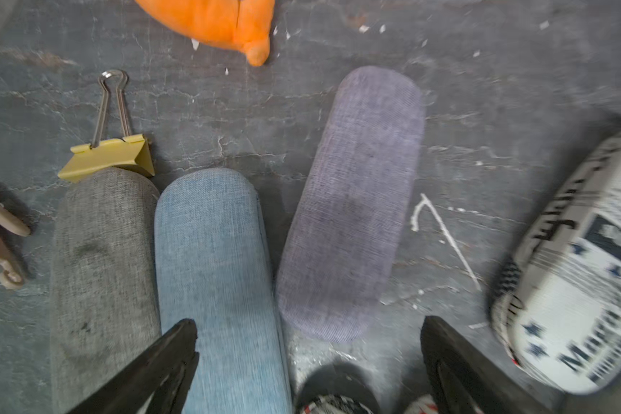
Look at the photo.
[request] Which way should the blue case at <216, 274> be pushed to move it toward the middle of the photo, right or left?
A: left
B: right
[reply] B
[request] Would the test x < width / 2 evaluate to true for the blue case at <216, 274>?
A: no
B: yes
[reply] B
